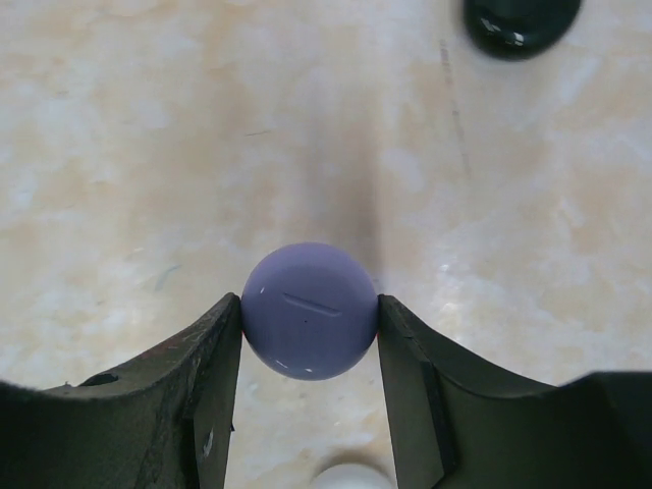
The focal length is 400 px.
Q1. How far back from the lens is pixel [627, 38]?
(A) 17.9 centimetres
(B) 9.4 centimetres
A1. A

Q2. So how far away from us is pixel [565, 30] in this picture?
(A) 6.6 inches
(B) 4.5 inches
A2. A

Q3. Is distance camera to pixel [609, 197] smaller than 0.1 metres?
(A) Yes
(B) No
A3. B

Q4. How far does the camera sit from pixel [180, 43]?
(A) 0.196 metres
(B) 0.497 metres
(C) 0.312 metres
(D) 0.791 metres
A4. A

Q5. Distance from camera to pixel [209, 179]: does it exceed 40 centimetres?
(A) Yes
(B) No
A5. B

